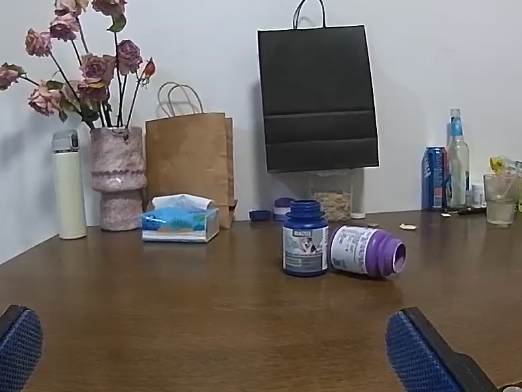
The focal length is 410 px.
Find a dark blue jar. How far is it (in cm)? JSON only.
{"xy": [305, 230], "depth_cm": 52.2}
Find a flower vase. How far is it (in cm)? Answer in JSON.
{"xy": [117, 152], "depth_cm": 88.8}
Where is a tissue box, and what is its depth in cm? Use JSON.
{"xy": [183, 218], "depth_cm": 76.7}
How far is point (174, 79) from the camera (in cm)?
98.3
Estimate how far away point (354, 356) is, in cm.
30.8
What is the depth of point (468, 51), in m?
0.943
